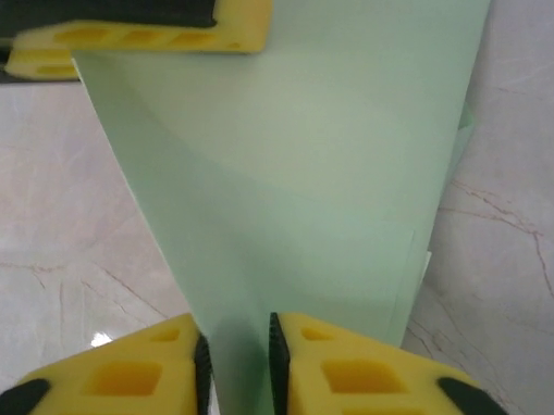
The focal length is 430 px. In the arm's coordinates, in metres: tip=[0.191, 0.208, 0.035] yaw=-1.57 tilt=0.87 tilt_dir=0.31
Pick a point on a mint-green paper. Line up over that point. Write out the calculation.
Mint-green paper: pixel (284, 168)
Spot straight below the gripper: (254, 333)
Offset right in the picture ≈ 0.007 m
Offset up in the picture ≈ 0.044 m
Picture right, in the arm's axes = (cos(yaw), sin(yaw)) = (cos(-1.57), sin(-1.57)) = (0.001, -1.000)
Picture up, in the arm's axes = (-sin(yaw), cos(yaw)) = (1.000, 0.001)
Move = offset right × picture right + offset up × picture up = 0.007 × (0.001, -1.000) + 0.044 × (1.000, 0.001) = (0.044, -0.007) m
Target = tip + move = (0.191, 0.208) + (0.044, -0.007) = (0.235, 0.201) m
Length of the move = √(0.044² + (-0.007)²) = 0.045 m
Already lined up (within 0.02 m)? 0.045 ≥ 0.02, so no
